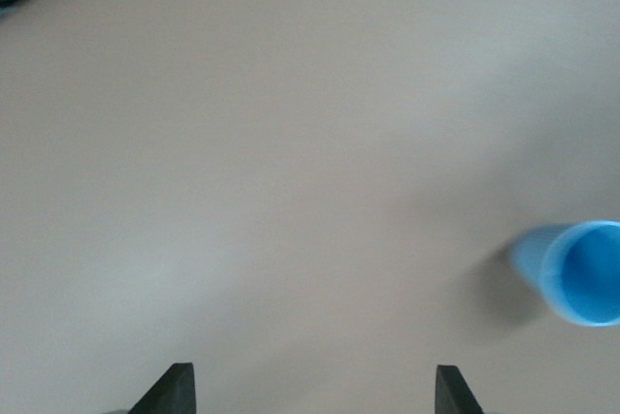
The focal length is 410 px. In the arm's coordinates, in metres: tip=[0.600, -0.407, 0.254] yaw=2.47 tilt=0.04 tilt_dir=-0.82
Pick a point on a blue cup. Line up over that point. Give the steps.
Blue cup: at (607, 277)
Going straight down, the gripper lands at: (340, 274)
Error right in the image ≈ 0.232 m
Error up in the image ≈ 0.007 m
Image right, in the arm's axes = (cos(yaw), sin(yaw)) = (cos(2.47), sin(2.47)) = (-0.783, 0.622)
Image up, in the arm's axes = (-sin(yaw), cos(yaw)) = (-0.622, -0.783)
Move = error right × image right + error up × image up = 0.232 × (-0.783, 0.622) + 0.007 × (-0.622, -0.783) = (-0.186, 0.139) m
New position = tip + move = (0.600, -0.407) + (-0.186, 0.139) = (0.414, -0.268) m
Length of the move = √((-0.186)² + 0.139²) = 0.232 m
Lined up before the move (within 0.02 m)? 0.232 ≥ 0.02, so no
